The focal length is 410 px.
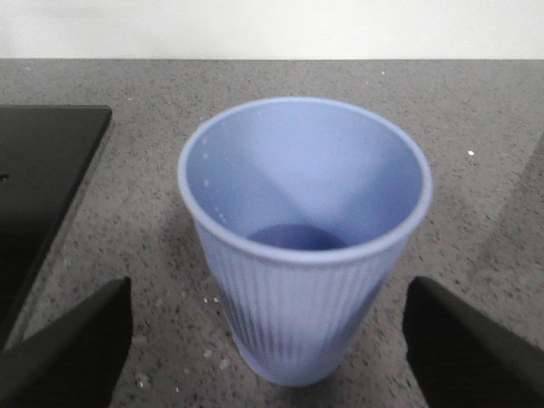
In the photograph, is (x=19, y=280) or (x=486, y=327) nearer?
(x=486, y=327)

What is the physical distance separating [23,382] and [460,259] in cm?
23.3

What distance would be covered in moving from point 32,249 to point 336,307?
0.19 m

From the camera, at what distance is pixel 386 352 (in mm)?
201

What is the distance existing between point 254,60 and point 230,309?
32.4 centimetres

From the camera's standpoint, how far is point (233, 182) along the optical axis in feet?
0.55

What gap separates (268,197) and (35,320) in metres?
0.13

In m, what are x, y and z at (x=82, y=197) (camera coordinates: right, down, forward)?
(-0.127, 0.002, 0.276)

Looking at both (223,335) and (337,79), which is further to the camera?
(337,79)

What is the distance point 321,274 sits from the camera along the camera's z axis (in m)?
0.12

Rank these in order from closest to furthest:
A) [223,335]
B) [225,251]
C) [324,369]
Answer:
[225,251] → [324,369] → [223,335]

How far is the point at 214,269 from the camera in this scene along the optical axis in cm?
14.3

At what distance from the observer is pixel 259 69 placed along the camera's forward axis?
0.41m

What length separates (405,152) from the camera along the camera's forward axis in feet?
0.48

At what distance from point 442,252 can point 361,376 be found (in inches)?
3.74

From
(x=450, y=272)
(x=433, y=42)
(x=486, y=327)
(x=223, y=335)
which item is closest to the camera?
(x=486, y=327)

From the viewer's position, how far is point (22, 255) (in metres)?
0.23

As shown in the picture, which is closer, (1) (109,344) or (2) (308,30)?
(1) (109,344)

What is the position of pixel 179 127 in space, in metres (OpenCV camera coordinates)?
(-0.078, -0.055, 0.339)

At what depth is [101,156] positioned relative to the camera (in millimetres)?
308

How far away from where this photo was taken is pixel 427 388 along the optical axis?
0.10 meters

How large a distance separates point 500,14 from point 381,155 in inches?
13.86

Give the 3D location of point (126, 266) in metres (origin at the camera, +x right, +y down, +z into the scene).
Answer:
(-0.084, 0.040, 0.235)
